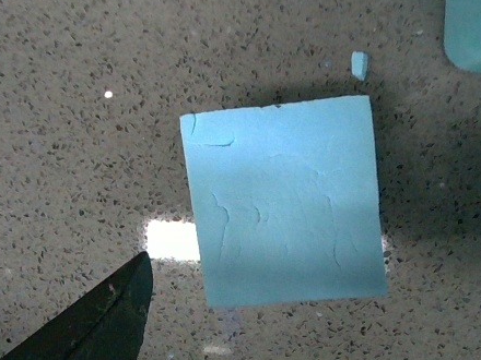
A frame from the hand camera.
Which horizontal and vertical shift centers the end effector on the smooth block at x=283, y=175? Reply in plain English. 9 mm to the left and 3 mm up, then it's aligned.
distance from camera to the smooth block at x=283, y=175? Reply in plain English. That's 130 mm.
